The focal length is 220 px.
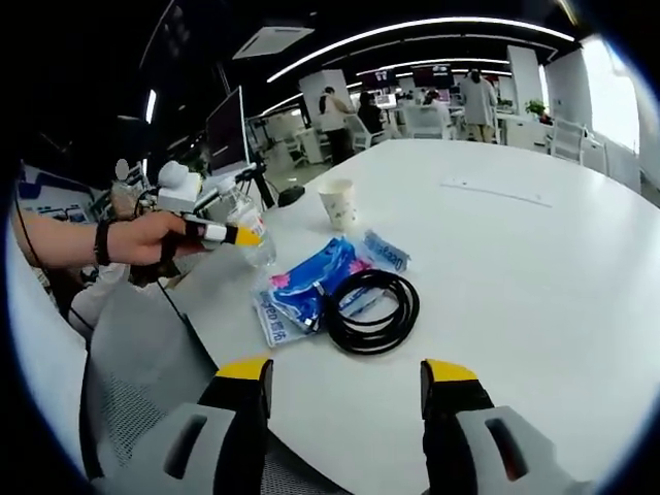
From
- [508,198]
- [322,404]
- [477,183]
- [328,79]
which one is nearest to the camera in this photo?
[322,404]

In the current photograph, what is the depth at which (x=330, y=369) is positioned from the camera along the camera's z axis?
0.21m

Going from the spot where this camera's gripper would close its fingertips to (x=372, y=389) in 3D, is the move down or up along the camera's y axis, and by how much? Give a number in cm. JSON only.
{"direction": "down", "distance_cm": 7.1}

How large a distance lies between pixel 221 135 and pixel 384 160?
1.911 ft

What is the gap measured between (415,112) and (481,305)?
283.9 centimetres

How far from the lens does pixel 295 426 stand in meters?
0.16

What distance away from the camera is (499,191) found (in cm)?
39.5

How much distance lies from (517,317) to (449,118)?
286.0 centimetres

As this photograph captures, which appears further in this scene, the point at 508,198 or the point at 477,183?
the point at 477,183

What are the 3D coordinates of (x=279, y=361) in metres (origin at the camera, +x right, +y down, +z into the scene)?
(-0.072, 0.121, 0.229)

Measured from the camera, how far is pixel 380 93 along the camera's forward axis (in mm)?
2783

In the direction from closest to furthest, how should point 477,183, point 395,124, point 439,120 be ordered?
point 477,183 → point 439,120 → point 395,124

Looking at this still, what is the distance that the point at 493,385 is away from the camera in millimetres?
142

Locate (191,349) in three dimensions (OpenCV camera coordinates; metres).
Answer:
(-0.246, 0.149, 0.272)

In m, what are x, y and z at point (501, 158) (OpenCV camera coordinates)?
(0.575, -0.359, 0.563)

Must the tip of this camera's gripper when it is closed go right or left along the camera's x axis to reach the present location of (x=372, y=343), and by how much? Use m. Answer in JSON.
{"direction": "right", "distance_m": 0.021}

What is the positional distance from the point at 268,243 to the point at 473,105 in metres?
2.81

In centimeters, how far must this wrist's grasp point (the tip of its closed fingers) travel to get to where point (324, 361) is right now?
11.0

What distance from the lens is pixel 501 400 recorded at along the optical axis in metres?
0.13

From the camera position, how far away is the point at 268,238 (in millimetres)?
352

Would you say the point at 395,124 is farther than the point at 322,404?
Yes

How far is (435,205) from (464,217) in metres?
0.07

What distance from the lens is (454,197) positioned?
41.5 cm

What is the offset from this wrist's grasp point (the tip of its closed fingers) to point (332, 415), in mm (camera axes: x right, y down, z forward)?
(-20, 93, 40)

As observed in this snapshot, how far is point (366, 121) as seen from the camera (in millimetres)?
2441

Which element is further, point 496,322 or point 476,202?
point 476,202

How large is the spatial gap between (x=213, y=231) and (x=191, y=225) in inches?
1.43
